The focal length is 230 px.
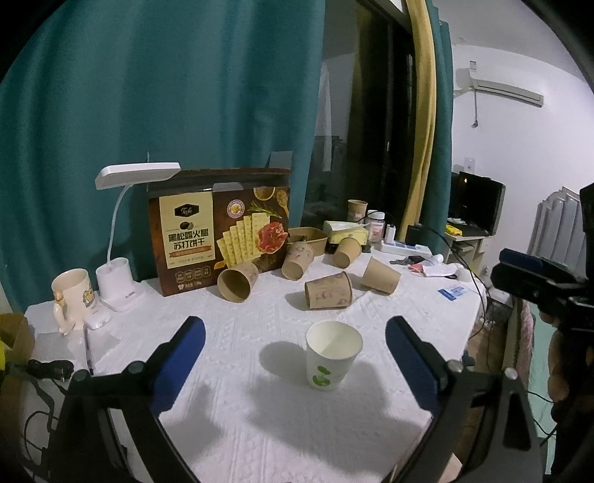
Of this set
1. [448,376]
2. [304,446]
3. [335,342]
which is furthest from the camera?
[335,342]

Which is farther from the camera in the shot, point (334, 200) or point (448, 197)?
point (334, 200)

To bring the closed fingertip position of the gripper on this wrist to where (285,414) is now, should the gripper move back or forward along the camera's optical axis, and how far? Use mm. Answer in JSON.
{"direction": "forward", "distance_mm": 105}

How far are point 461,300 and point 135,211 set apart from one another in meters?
0.853

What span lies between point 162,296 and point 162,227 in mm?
154

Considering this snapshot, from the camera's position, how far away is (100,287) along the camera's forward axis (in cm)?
34.9

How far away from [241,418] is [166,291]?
1.058 feet

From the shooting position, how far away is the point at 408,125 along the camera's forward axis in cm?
103.0

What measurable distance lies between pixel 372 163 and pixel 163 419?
1.426 m

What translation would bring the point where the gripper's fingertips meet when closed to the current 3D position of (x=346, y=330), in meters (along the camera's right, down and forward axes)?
(0.070, 0.068, 0.158)

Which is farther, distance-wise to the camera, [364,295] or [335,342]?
[364,295]

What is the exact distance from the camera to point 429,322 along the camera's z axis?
410 millimetres

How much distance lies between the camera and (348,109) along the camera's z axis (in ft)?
4.059

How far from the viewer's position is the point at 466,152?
149.8 centimetres

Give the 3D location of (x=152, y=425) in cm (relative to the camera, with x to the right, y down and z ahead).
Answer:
(-4.1, 5.0, 4.2)

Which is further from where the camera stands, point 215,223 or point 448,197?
point 448,197

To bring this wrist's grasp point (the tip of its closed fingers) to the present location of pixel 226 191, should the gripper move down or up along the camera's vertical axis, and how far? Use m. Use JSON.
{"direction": "up", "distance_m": 0.164}

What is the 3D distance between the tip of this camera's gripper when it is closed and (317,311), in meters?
0.328

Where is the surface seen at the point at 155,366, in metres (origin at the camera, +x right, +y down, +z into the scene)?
(-0.052, 0.042, 0.066)

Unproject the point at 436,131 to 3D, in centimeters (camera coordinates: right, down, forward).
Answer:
(76.6, -66.1, 92.8)

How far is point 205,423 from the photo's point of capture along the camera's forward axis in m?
0.205

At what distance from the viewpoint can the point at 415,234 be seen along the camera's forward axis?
722mm

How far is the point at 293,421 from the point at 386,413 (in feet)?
0.408

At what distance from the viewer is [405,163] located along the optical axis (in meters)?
1.092

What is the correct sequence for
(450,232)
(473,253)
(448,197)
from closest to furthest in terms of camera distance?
(448,197) < (450,232) < (473,253)

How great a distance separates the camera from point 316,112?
55.6cm

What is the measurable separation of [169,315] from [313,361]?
0.291m
